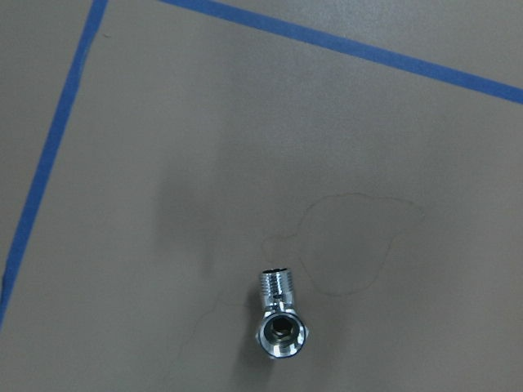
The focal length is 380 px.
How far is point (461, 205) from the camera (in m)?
0.250
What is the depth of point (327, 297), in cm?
24.8
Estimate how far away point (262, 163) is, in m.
0.251
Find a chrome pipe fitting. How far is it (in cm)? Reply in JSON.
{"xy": [282, 334], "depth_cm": 20.0}
